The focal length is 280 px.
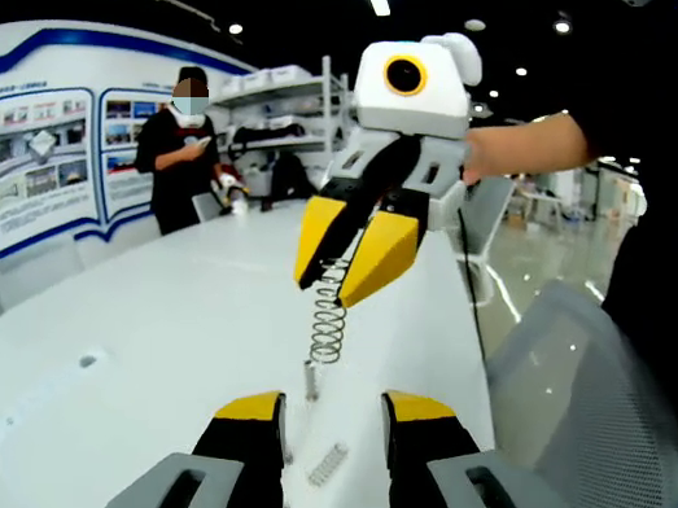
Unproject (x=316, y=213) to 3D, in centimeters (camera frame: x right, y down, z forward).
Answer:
(-1.1, -2.1, 13.8)

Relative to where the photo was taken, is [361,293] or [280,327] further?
[280,327]

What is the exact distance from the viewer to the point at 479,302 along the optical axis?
1048 millimetres

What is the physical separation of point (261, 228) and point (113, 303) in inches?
28.39

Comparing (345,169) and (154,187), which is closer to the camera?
(345,169)

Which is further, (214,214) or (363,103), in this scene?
(214,214)

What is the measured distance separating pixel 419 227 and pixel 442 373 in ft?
0.949

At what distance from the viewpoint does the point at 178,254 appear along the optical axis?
32.38 inches

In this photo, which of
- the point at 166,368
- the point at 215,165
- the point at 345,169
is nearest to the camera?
the point at 345,169

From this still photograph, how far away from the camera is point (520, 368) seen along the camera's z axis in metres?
0.279

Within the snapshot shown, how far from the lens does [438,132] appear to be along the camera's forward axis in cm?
16.2

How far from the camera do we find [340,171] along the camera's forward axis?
16.0 centimetres

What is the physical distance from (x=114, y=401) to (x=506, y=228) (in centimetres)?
471.3

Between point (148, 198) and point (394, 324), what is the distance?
2.403 meters

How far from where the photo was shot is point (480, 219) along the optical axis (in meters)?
1.142

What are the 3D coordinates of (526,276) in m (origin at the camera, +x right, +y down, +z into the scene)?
(1.900, 0.208, 2.297)

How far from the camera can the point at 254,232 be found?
1.082 meters

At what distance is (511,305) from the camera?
1828 mm

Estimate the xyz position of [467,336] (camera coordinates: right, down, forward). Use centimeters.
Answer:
(21.8, 13.6, 41.3)

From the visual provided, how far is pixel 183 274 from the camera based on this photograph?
0.661 meters

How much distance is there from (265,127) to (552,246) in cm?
402.1

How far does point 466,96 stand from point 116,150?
2.440 metres

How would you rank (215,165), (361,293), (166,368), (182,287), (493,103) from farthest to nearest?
(493,103)
(215,165)
(182,287)
(166,368)
(361,293)
